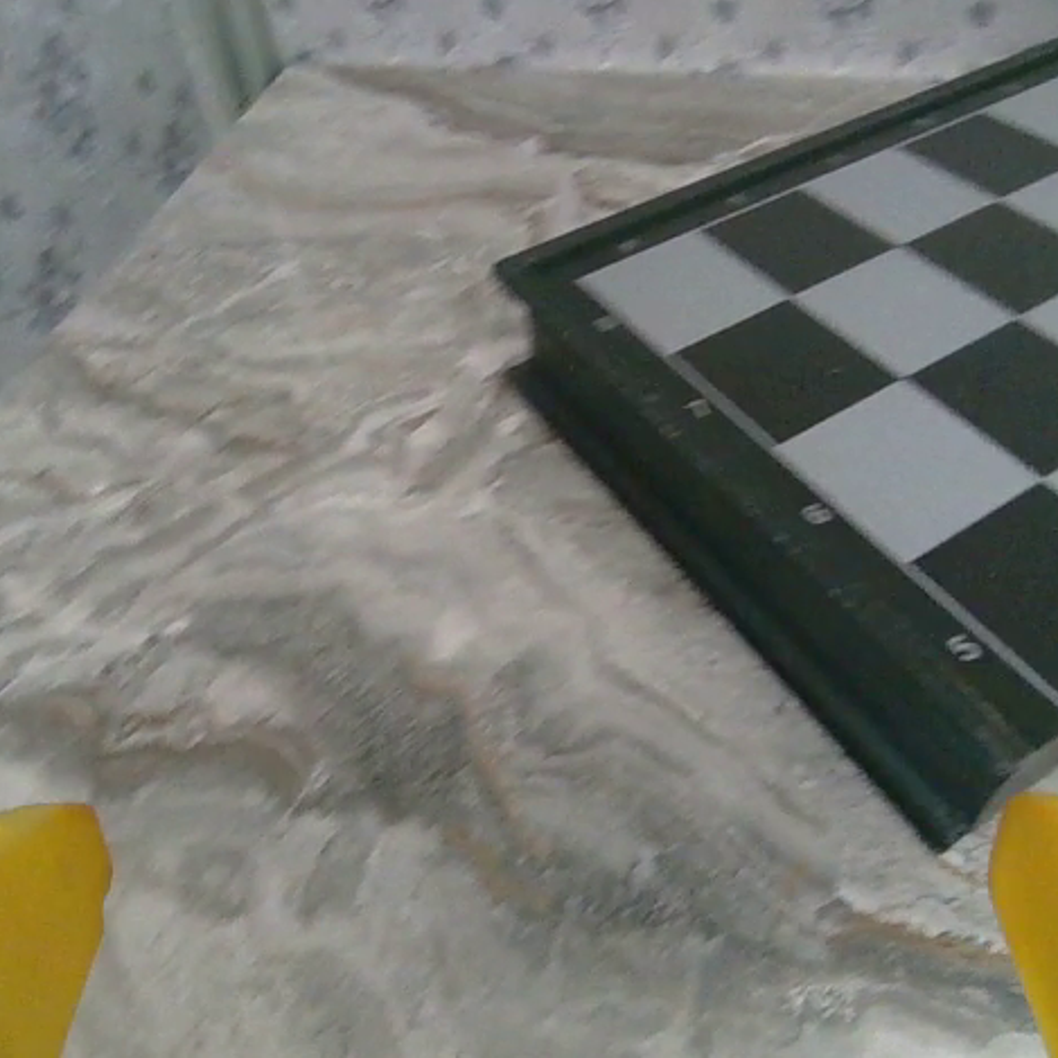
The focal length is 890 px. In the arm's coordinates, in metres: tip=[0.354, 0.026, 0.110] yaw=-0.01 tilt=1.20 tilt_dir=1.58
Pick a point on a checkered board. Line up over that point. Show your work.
Checkered board: at (903, 371)
Where the gripper would land: (567, 1056)
Gap right in the image ≈ 0.085 m
Gap up in the image ≈ 0.135 m
Image right, in the arm's axes = (cos(yaw), sin(yaw)) = (cos(-0.01), sin(-0.01)) = (1.000, -0.010)
Image up, in the arm's axes = (-sin(yaw), cos(yaw)) = (0.010, 1.000)
Move = gap right · image right + gap up · image up = 0.085 · (1.000, -0.010) + 0.135 · (0.010, 1.000) = (0.086, 0.134) m
Goal = tip + move = (0.354, 0.026) + (0.086, 0.134) = (0.440, 0.160) m
Distance to move = √(0.086² + 0.134²) = 0.159 m
Lined up before the move (within 0.02 m)? 0.159 ≥ 0.02, so no
